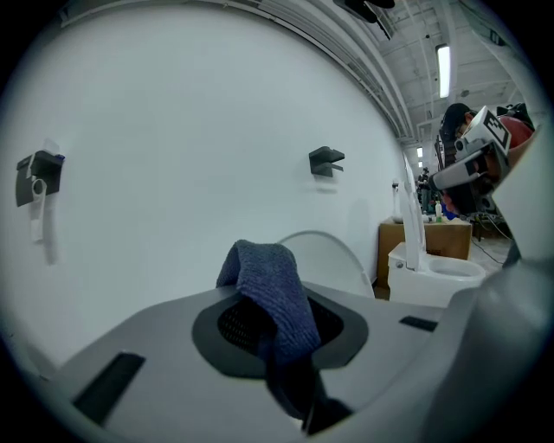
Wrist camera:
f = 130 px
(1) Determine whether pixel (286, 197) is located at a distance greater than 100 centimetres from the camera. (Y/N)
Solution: N
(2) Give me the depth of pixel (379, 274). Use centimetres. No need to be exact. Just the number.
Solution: 105
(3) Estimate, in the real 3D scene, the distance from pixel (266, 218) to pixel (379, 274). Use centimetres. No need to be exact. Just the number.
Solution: 134
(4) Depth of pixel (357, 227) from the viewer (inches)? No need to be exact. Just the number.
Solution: 32
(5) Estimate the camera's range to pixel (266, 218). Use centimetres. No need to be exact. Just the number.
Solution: 44
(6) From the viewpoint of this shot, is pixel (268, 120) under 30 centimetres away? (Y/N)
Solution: N
